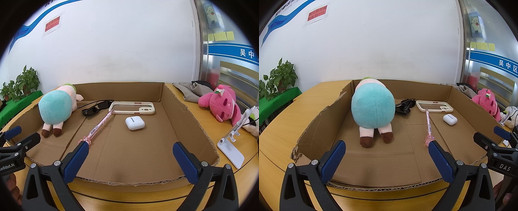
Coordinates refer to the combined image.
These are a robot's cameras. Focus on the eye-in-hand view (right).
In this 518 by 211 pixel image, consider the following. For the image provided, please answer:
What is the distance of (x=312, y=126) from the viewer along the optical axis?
0.407 feet

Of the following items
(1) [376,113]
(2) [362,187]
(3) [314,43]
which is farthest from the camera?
(3) [314,43]

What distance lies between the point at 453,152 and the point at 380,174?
6.29 inches

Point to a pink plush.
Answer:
(488, 104)

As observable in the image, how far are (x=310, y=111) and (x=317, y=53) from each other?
2.166 feet

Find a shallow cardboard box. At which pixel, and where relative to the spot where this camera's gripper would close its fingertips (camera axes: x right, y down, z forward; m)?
[320, 123], offset (-0.116, -0.014, 0.018)

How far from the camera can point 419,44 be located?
24.77 inches

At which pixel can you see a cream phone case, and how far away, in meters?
[434,108], 0.336 meters

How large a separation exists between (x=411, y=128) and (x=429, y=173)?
0.123 meters

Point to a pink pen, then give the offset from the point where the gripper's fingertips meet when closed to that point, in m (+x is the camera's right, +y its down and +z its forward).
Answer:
(428, 126), offset (0.103, 0.002, 0.099)

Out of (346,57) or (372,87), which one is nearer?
(372,87)

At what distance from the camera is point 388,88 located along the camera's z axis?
0.370 meters

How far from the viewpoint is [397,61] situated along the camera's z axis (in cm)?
70.5

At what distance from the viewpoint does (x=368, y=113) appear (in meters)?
0.172

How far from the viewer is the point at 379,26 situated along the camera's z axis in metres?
0.545

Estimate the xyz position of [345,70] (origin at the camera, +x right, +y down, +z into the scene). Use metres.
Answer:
(-0.335, -0.340, 0.707)

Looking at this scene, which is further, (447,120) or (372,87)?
(447,120)

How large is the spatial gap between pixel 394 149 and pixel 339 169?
0.111 metres

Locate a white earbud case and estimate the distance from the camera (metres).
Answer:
(450, 119), 0.248 metres

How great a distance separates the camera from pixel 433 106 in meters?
0.351

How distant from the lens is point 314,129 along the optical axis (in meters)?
0.128

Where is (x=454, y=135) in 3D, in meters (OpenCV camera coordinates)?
(0.180, 0.062, 0.217)
